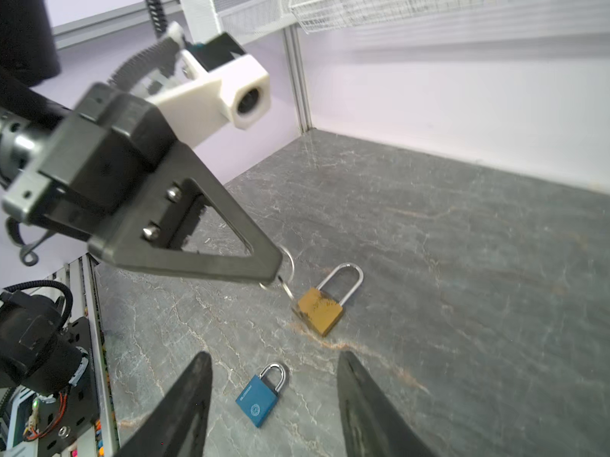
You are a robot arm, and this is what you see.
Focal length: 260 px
<question>Seen from the camera, to align the gripper with the brass padlock @ (319, 310), should I move the brass padlock @ (319, 310) left or right?
1) left 2) right</question>
<answer>1)</answer>
<question>If only the gripper can be moved, which way, right or left, should it go in the camera image to line up with the brass padlock @ (319, 310)?
1) left 2) right</question>
<answer>2)</answer>
